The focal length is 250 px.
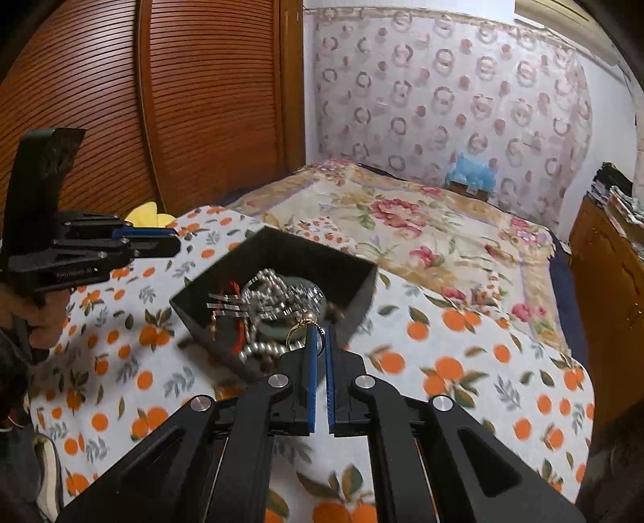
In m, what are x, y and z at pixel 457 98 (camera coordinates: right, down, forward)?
(0.993, -1.260, 1.272)

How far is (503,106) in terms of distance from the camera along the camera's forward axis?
1.09m

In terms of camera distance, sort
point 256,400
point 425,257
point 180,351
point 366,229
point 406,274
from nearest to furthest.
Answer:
point 256,400
point 180,351
point 406,274
point 425,257
point 366,229

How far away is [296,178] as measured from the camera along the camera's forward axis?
1.19 m

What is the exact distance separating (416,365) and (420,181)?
6.488 ft

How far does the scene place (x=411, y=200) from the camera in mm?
1097

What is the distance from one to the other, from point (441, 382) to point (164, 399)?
0.24m

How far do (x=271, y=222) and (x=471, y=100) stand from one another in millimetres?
1685

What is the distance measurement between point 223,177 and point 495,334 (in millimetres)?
1125

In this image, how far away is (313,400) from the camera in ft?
0.24

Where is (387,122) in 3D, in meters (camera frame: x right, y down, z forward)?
(0.535, -1.194, 1.681)

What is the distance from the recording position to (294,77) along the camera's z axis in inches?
60.19

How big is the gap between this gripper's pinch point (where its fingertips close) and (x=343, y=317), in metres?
0.04

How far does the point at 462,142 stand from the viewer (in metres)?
1.46

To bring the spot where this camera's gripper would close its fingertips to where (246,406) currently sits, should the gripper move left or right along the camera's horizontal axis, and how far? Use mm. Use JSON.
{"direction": "left", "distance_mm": 24}

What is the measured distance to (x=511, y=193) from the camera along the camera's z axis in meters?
1.40

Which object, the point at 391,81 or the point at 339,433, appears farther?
the point at 391,81

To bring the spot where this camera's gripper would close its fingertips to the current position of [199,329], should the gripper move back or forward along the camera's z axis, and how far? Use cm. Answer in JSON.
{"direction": "forward", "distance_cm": 3.3}

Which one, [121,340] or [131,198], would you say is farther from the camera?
[131,198]

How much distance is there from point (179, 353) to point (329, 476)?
6.80 inches

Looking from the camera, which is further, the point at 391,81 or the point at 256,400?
the point at 391,81

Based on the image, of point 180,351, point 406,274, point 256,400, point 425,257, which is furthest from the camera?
point 425,257

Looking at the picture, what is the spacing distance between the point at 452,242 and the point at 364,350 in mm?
790

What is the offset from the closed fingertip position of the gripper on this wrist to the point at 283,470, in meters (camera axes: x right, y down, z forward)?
(-0.027, 0.103, 0.002)

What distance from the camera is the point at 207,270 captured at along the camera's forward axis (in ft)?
0.68

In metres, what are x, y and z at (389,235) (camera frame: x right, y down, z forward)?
(0.246, -0.129, 0.856)

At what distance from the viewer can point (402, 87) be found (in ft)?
4.71
